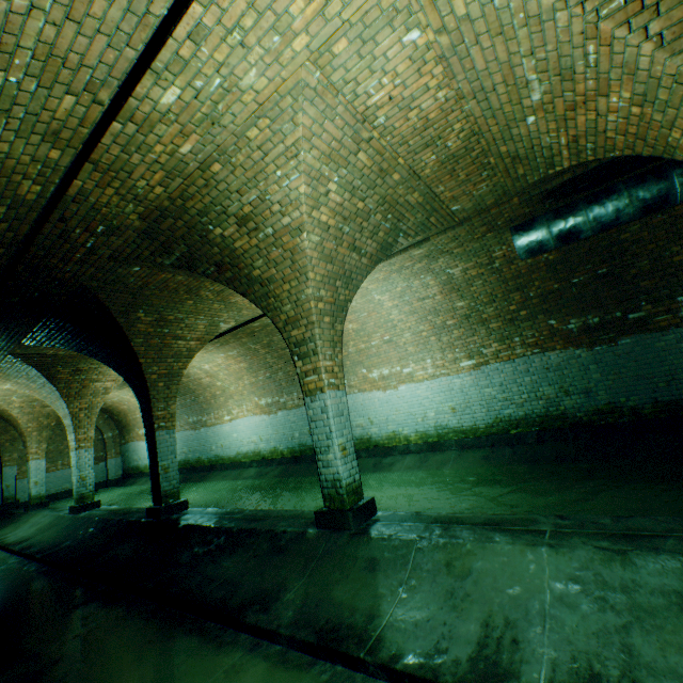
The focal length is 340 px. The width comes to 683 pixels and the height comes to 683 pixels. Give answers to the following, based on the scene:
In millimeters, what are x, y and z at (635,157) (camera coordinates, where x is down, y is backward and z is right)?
(-2681, -4973, 4281)

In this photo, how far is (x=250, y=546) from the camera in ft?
16.3

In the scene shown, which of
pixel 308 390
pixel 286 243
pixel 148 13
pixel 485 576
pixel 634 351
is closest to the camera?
pixel 148 13

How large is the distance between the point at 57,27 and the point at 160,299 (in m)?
5.12

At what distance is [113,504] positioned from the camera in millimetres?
13000

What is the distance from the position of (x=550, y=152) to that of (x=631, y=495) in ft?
16.2

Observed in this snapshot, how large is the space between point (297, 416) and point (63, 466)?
49.0 feet

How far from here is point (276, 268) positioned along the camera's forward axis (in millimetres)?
4750

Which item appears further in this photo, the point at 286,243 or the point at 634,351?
the point at 634,351

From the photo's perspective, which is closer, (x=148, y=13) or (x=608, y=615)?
(x=148, y=13)

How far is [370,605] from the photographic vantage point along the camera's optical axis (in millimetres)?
3242

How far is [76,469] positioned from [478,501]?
11.4 metres

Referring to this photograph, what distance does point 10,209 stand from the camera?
370 cm

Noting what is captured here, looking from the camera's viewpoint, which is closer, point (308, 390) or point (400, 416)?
point (308, 390)

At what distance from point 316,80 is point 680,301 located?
24.5 ft

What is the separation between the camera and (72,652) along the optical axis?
3.75 meters

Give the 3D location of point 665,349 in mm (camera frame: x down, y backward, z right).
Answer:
(151, -6453, 6120)

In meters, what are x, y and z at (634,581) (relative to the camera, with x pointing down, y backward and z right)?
(1.80, -2.56, 2.20)

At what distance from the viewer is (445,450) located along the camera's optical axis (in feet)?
28.3

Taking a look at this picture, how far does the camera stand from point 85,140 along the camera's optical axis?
3135 mm

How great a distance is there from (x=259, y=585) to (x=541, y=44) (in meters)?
6.09

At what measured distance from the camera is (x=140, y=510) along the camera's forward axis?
340 inches

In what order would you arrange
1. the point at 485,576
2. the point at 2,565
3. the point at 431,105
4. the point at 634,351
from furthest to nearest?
1. the point at 2,565
2. the point at 634,351
3. the point at 431,105
4. the point at 485,576
